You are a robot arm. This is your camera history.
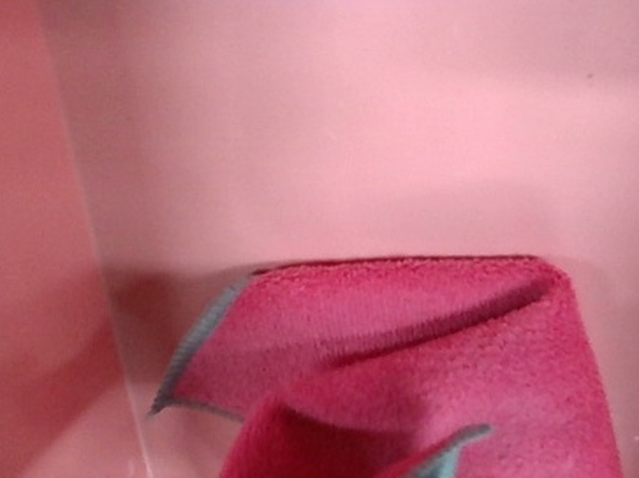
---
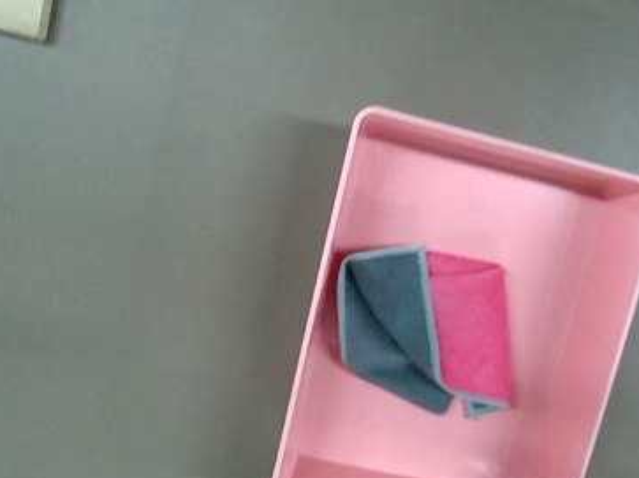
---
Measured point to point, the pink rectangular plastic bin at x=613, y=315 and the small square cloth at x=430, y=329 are 153 millimeters apart.
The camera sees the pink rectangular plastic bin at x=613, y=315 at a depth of 525 millimeters.
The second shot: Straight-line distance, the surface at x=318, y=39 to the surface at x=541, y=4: 192 millimeters.
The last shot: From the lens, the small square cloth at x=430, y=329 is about 575 millimeters away.
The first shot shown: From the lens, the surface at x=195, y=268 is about 216 millimeters away.
